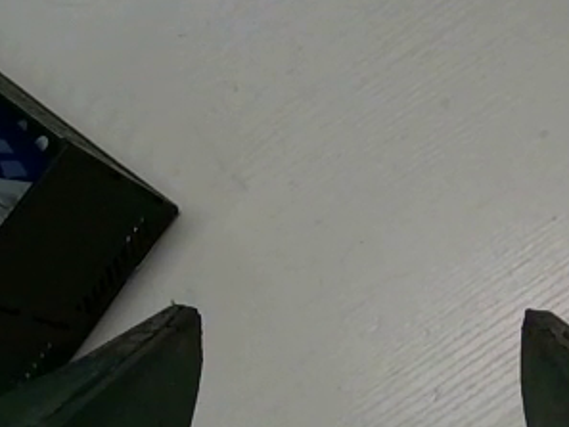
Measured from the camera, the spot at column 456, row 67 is 38.8 cm away.
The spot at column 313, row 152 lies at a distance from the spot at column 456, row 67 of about 8.8 cm.
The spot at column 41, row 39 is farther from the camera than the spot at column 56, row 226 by 15.9 cm.
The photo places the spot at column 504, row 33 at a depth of 38.3 cm.
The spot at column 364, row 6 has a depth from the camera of 42.7 cm.
